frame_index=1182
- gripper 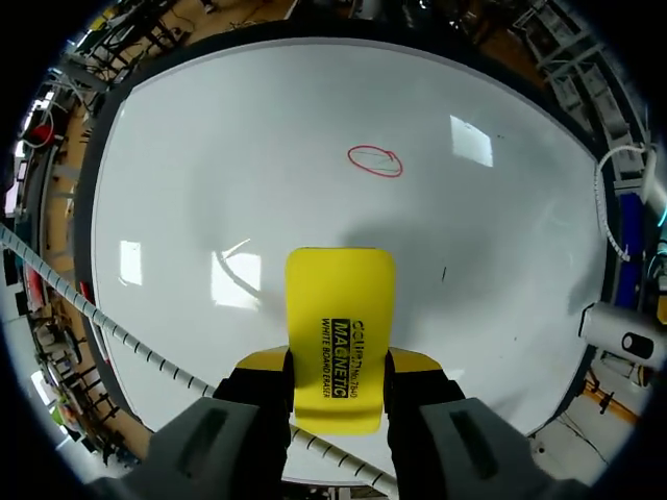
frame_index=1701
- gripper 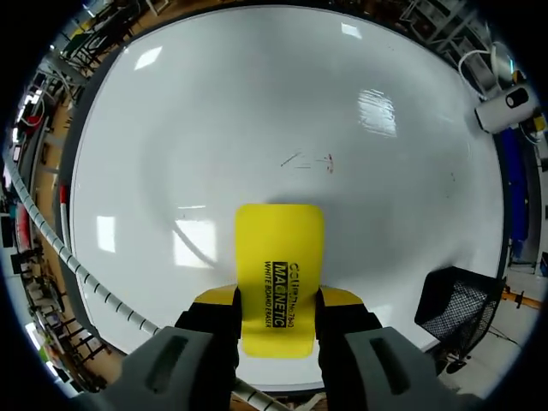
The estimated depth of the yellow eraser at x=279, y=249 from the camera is 92 mm.
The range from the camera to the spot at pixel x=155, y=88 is 148 mm.
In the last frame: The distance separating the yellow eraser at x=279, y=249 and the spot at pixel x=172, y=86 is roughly 215 mm.
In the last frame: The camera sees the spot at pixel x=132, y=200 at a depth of 144 mm.
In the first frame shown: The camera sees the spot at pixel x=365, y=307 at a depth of 90 mm.
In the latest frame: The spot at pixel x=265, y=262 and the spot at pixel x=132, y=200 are 160 mm apart.
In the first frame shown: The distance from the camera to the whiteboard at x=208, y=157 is 160 mm.
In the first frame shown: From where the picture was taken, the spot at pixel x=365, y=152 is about 162 mm away.
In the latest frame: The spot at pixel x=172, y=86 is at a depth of 148 mm.
